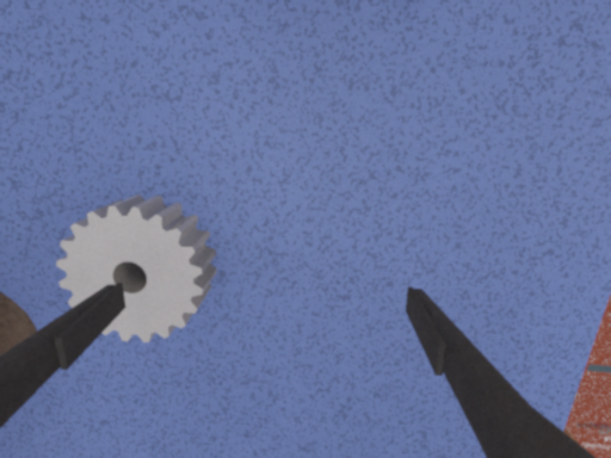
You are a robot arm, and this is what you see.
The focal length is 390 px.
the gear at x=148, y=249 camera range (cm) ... 15.1
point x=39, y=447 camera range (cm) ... 20.8
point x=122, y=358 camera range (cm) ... 19.1
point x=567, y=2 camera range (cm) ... 14.4
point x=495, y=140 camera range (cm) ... 15.8
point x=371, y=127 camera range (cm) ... 15.8
